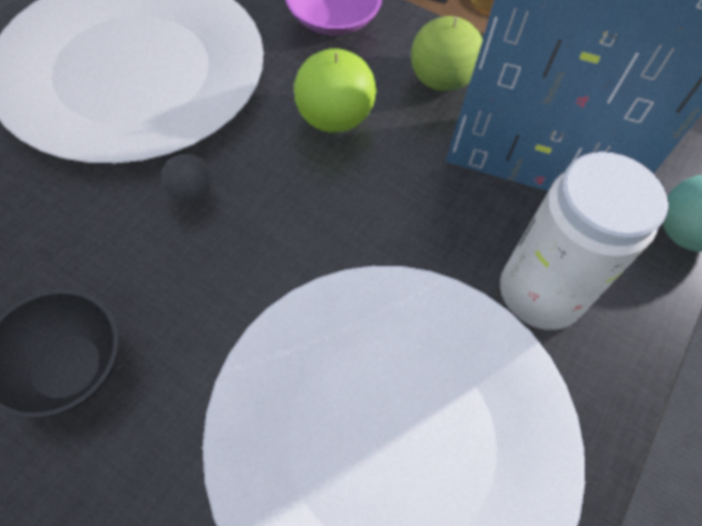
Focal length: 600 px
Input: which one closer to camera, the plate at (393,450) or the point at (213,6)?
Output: plate at (393,450)
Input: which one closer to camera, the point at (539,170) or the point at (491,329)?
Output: point at (491,329)
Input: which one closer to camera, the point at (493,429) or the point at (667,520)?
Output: point at (493,429)
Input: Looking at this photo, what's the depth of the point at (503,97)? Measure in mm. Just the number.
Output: 491
